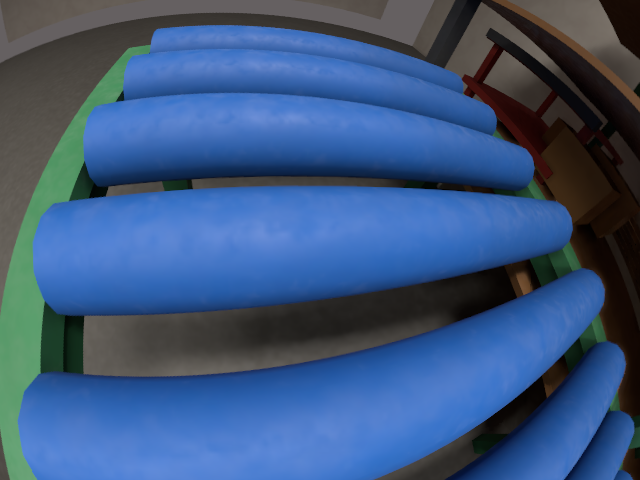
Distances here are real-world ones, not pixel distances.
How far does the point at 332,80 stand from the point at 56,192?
0.661m

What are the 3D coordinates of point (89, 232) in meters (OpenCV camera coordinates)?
(-0.264, -0.009, 0.230)

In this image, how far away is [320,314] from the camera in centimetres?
110.8

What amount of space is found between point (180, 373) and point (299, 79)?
104.3cm

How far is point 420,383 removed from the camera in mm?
246

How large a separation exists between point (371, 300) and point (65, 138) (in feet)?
4.104

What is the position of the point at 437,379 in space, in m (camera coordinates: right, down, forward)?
(0.129, 0.154, 0.251)

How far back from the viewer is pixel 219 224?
0.282 m

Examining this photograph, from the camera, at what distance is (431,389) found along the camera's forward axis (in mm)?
241

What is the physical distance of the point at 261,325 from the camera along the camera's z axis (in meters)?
1.022

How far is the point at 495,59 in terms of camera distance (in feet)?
4.499

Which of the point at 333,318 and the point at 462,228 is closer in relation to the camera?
the point at 462,228

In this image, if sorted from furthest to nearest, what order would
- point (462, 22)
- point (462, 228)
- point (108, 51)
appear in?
point (108, 51)
point (462, 22)
point (462, 228)

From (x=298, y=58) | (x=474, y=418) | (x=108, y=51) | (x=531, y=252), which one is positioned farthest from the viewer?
(x=108, y=51)

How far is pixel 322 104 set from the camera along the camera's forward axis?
0.460m

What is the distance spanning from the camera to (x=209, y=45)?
61.6 centimetres

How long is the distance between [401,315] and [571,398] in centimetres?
89.8

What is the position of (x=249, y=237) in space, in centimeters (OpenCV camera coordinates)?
(-7.7, -0.3, 28.9)

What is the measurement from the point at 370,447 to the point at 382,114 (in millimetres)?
546

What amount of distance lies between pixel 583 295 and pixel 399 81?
747 millimetres

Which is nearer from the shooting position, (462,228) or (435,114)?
(462,228)

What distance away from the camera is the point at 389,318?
117.4 cm

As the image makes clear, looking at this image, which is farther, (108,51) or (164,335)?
(108,51)
